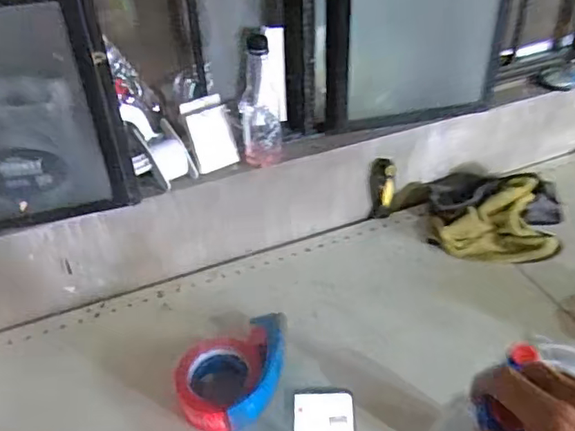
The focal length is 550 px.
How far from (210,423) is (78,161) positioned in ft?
1.182

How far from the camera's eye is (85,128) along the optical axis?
0.657 m

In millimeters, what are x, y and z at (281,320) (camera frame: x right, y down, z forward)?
(-8, 141, 745)

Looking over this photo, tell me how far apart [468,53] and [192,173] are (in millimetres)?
465

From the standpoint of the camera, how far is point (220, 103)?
0.834 m

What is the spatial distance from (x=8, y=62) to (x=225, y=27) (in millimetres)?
308

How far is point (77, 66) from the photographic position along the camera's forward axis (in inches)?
24.13

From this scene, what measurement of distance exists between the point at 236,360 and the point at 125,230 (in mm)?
262

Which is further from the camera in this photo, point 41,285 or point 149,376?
point 41,285

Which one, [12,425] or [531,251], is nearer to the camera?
[12,425]

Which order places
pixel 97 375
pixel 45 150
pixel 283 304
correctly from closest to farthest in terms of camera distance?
1. pixel 45 150
2. pixel 97 375
3. pixel 283 304

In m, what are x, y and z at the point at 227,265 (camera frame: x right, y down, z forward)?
(-0.099, 0.083, 0.917)

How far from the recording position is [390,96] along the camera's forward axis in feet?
2.854

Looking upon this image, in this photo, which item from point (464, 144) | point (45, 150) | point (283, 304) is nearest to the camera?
point (45, 150)

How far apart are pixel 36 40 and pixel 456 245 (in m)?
0.684

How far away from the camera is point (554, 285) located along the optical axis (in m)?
0.840

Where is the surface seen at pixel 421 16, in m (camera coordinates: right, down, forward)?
(0.197, -0.291, 0.807)

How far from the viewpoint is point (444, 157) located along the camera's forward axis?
992mm

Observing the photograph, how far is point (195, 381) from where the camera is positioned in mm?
694

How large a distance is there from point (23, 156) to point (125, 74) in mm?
185

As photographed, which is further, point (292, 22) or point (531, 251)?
point (531, 251)

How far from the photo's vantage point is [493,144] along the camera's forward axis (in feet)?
3.350

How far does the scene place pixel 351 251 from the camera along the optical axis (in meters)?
0.932
